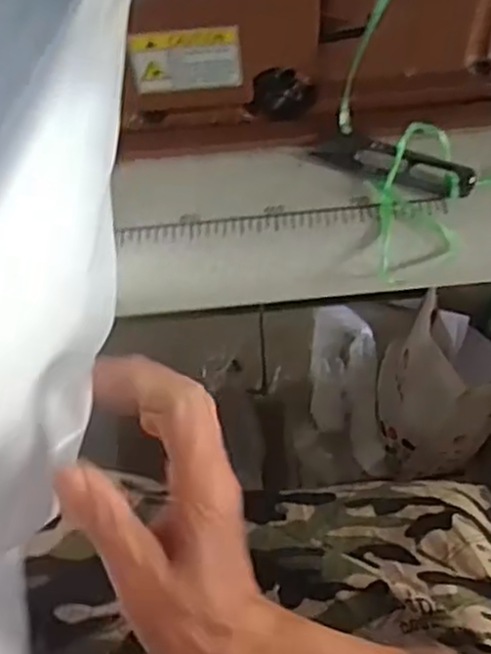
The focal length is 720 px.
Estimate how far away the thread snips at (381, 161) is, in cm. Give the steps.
Edge pixels: (319, 144), (473, 188)
Actual span ≈ 9.8 cm
Span in the image = √((473 - 319)² + (188 - 144)²) = 160 px
Depth = focal length × actual span / span in the image = 720 × 9.8 / 160 = 44.1 cm
